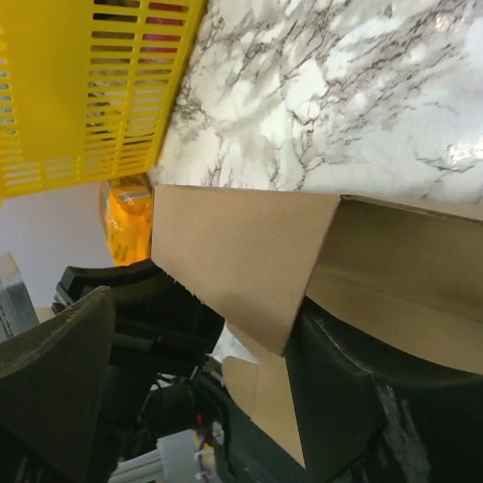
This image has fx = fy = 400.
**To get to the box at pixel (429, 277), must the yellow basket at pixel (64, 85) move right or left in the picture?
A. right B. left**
A

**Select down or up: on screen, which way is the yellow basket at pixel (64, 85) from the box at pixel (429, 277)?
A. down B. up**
B

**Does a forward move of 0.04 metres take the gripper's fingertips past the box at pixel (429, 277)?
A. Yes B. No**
A

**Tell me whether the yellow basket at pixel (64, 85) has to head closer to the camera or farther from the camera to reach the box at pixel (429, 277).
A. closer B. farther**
A

